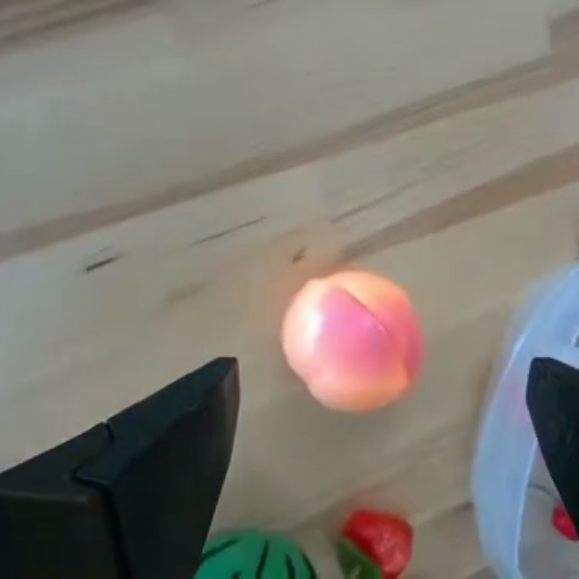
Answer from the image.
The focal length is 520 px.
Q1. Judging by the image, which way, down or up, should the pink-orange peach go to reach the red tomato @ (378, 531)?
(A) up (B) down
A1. (B)

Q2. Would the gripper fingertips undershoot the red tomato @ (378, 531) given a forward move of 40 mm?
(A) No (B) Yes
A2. (B)

